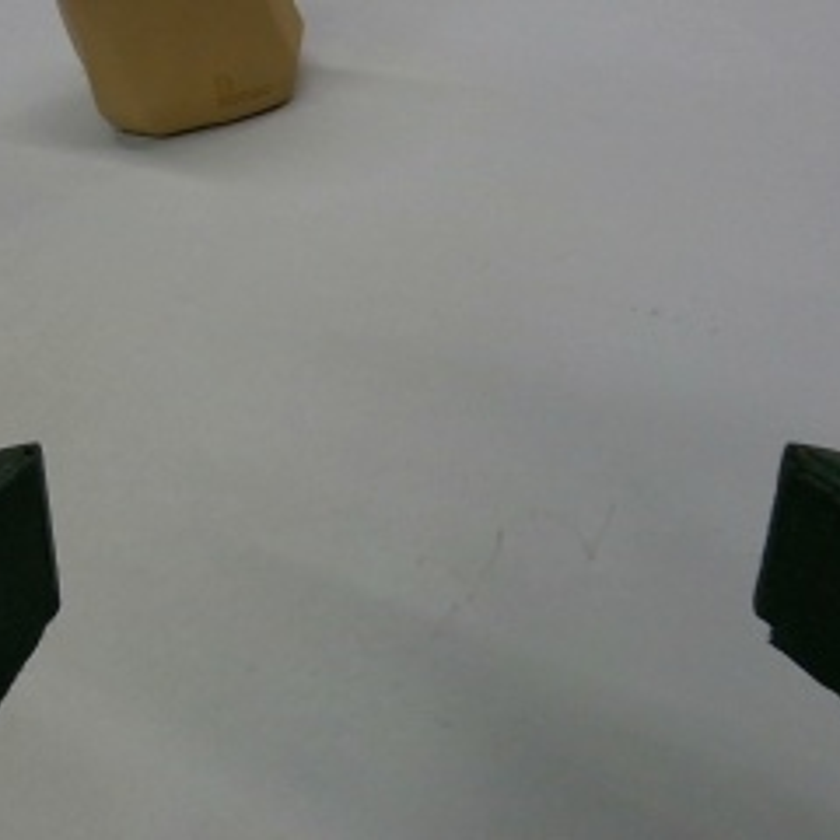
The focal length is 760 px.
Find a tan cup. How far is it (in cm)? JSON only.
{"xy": [190, 68], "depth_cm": 25.2}
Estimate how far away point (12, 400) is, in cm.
19.7
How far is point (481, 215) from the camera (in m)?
0.23
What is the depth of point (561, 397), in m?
0.18
